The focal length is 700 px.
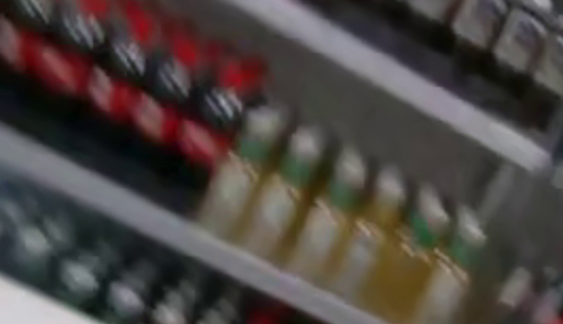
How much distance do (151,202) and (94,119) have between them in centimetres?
14.2

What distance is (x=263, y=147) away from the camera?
107.9 cm

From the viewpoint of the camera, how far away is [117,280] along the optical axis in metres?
1.18

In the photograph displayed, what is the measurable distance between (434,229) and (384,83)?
0.24m

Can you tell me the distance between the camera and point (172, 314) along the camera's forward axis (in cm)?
113.2

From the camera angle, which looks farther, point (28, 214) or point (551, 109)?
point (28, 214)

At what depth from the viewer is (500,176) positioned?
136.5cm

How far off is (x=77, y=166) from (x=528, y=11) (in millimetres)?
707

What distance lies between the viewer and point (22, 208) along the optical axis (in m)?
1.23

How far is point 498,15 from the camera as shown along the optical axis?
1045 millimetres

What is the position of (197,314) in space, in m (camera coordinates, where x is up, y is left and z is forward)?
(-0.253, 0.135, 1.185)

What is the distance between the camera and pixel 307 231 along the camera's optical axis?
1.08 m

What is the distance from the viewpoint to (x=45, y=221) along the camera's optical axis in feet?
3.99

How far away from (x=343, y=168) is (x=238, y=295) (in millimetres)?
322

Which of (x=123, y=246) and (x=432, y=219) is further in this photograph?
(x=123, y=246)

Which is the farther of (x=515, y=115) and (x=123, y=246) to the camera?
(x=123, y=246)

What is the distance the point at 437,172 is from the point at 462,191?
0.07 metres

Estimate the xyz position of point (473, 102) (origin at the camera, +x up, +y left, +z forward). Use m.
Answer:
(0.094, -0.295, 1.056)

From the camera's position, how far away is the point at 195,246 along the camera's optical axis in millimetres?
1079

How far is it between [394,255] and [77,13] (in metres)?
0.57

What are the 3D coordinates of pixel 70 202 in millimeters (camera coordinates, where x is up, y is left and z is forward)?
(-74, 354, 1303)
